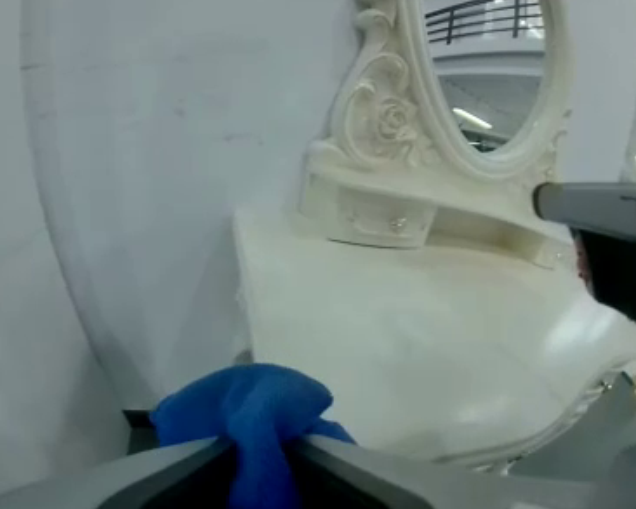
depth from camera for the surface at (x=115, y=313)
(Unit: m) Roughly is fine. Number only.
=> 0.44
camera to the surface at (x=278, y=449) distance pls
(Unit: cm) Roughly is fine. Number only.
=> 8
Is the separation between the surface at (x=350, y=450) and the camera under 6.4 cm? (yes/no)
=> no
